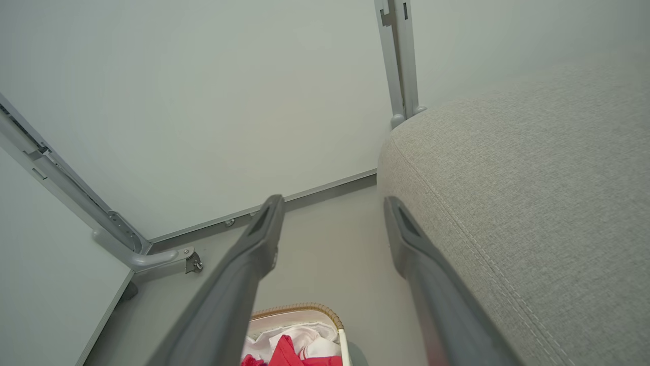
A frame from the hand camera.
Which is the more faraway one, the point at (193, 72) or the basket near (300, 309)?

point at (193, 72)

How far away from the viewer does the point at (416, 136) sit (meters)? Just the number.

0.393

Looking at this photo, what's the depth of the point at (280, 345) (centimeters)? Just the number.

42.0

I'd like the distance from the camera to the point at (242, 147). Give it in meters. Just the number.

0.744

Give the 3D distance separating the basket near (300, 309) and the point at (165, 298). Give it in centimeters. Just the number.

58.7

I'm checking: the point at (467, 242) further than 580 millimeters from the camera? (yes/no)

no

